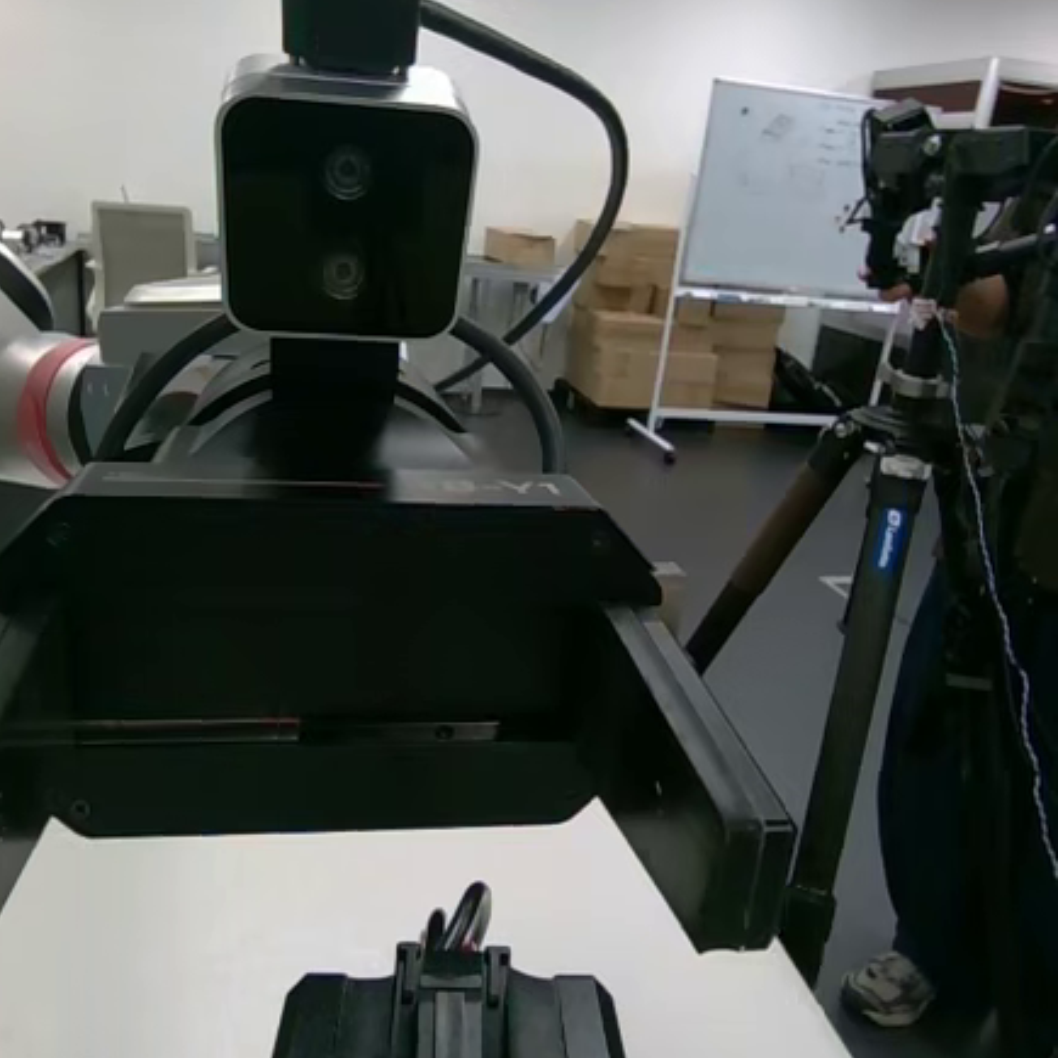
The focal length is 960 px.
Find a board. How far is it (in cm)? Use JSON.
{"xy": [777, 188], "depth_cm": 431.7}
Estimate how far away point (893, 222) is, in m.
0.932
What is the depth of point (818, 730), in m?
2.408
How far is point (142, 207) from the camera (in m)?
3.996
